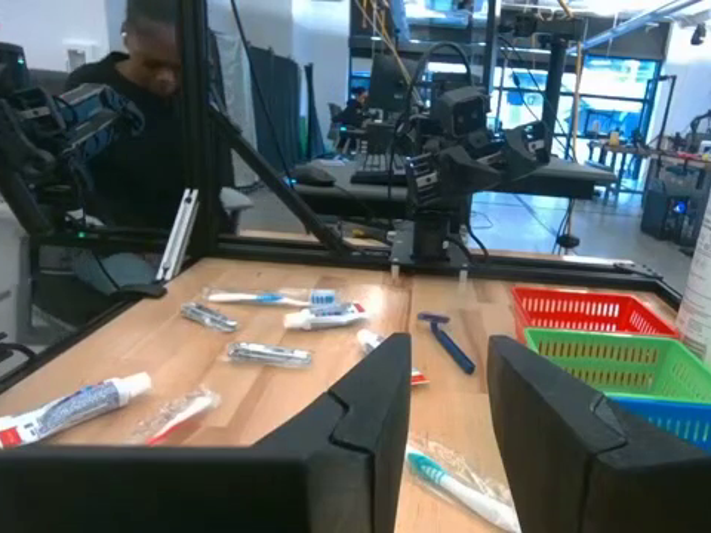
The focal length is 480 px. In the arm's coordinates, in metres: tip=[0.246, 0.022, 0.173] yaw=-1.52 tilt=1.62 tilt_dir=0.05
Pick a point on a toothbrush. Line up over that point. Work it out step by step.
Toothbrush: at (485, 505)
Spot straight below the gripper: below the image
Offset right in the image ≈ 0.051 m
Offset up in the image ≈ 0.151 m
Image right, in the arm's axes = (cos(yaw), sin(yaw)) = (cos(-1.52), sin(-1.52)) = (0.051, -0.999)
Image up, in the arm's axes = (-sin(yaw), cos(yaw)) = (0.999, 0.051)
Move = offset right * image right + offset up * image up = 0.051 * (0.051, -0.999) + 0.151 * (0.999, 0.051) = (0.153, -0.043) m
Target = tip + move = (0.246, 0.022) + (0.153, -0.043) = (0.399, -0.021) m
Length of the move = sqrt(0.153^2 + (-0.043)^2) = 0.159 m
Lined up before moving (within 0.02 m)? 0.159 >= 0.02, so no
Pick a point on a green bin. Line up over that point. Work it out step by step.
Green bin: at (636, 367)
Spot straight below the gripper: below the image
Offset right in the image ≈ 0.219 m
Offset up in the image ≈ 0.315 m
Image right, in the arm's axes = (cos(yaw), sin(yaw)) = (cos(-1.52), sin(-1.52)) = (0.051, -0.999)
Image up, in the arm's axes = (-sin(yaw), cos(yaw)) = (0.999, 0.051)
Move = offset right * image right + offset up * image up = 0.219 * (0.051, -0.999) + 0.315 * (0.999, 0.051) = (0.326, -0.203) m
Target = tip + move = (0.246, 0.022) + (0.326, -0.203) = (0.572, -0.181) m
Length of the move = sqrt(0.326^2 + (-0.203)^2) = 0.384 m
Lined up before moving (within 0.02 m)? 0.384 >= 0.02, so no
